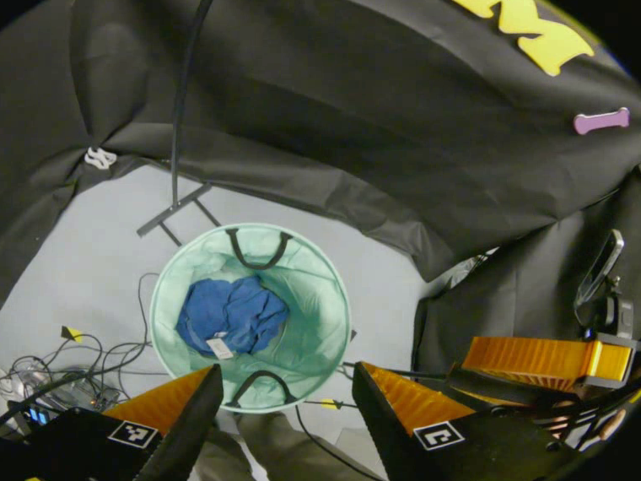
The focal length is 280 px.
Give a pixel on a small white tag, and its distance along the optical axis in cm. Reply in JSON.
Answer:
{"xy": [219, 348], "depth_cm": 49.3}

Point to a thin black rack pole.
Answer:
(179, 114)

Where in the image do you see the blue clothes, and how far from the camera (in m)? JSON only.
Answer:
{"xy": [231, 316], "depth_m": 0.525}

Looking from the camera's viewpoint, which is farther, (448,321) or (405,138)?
(448,321)

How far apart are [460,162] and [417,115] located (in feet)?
0.701

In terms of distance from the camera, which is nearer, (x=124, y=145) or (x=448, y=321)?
(x=124, y=145)

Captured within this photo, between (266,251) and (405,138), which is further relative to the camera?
(405,138)

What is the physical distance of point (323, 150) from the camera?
741 mm

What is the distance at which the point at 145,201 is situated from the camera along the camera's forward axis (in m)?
0.762

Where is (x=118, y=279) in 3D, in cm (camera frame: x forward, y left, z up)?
(64.4, 60.8, -12.8)

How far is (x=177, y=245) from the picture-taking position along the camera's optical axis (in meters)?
0.764

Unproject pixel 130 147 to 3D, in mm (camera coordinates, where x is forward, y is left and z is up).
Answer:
(694, 625, 372)

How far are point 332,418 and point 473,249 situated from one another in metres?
0.928

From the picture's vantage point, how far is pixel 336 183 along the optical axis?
0.881m

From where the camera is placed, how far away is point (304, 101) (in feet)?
1.903

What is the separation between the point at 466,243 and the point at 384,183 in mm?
463

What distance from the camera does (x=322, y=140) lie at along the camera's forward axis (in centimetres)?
70.1

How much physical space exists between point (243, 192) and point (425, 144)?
621mm

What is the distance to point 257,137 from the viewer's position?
27.61 inches

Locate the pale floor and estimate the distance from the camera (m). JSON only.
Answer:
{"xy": [92, 257], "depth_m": 0.623}

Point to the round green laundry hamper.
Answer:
[328, 316]

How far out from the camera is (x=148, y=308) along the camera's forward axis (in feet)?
2.154
